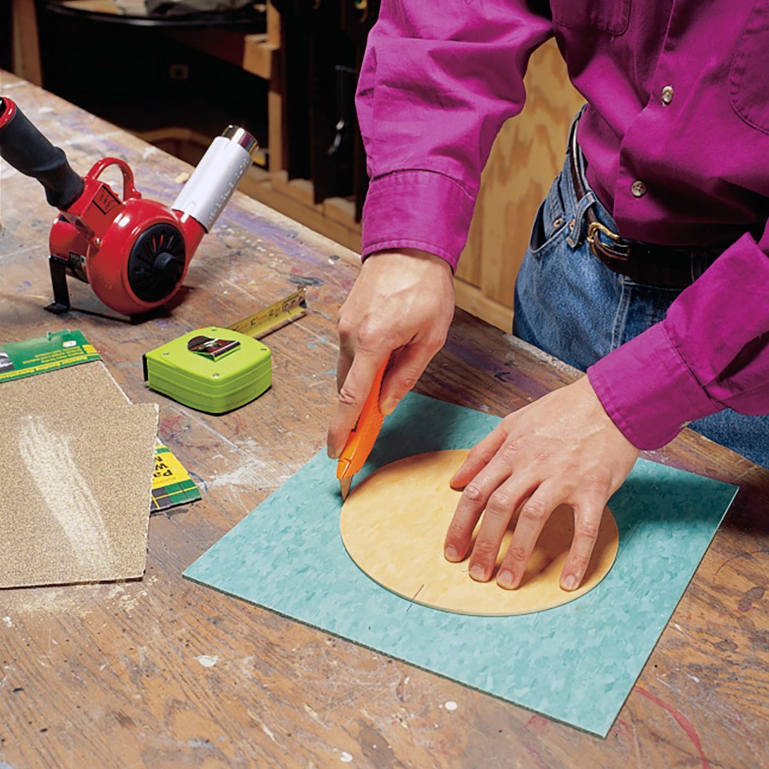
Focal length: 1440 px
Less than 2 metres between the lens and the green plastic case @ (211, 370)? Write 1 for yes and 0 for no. 1
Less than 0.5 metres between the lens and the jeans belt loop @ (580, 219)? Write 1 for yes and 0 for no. 0
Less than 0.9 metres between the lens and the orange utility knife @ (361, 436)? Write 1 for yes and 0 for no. 0
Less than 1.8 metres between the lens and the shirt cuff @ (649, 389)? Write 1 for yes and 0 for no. 1
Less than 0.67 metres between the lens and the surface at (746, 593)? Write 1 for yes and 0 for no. 0
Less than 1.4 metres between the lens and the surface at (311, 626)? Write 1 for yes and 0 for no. 1
